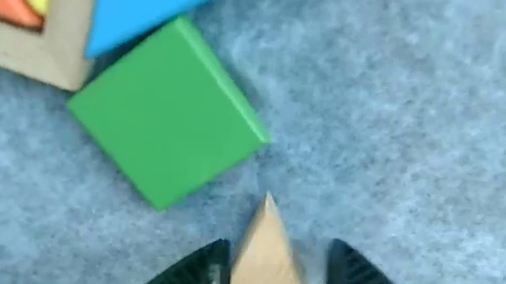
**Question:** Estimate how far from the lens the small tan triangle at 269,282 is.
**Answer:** It's roughly 0.122 metres from the lens.

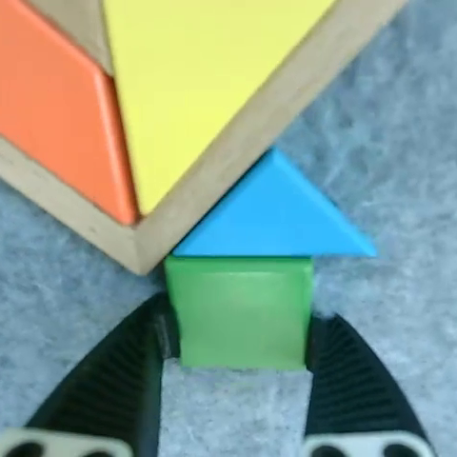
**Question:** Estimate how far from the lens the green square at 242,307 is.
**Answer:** It's roughly 0.109 metres from the lens.

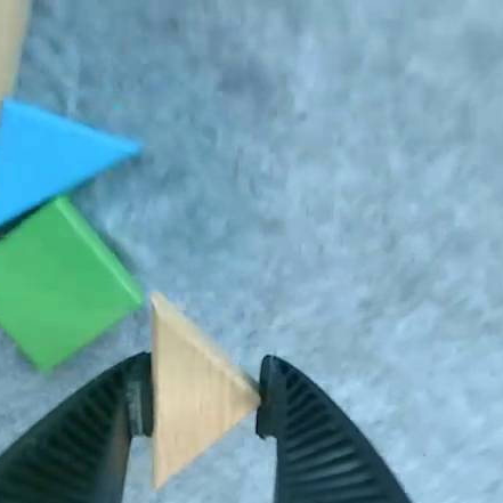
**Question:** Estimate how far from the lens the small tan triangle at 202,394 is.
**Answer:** It's roughly 0.115 metres from the lens.

